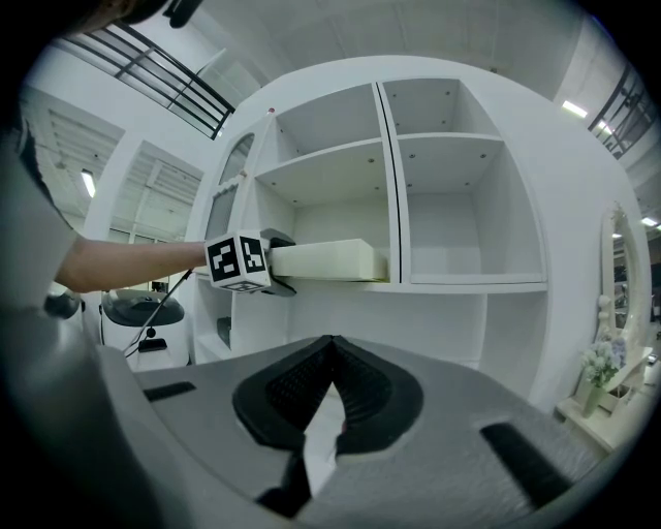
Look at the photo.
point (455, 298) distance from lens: 40 centimeters
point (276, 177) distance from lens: 44 centimeters
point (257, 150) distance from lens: 45 centimeters
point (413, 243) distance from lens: 46 centimeters
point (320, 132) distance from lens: 57 centimeters
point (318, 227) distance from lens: 60 centimeters
